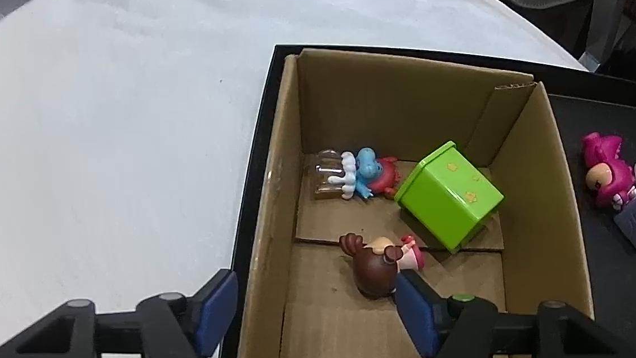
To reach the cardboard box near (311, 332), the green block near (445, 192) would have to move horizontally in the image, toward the left.
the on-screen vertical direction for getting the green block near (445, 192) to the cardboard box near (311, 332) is down
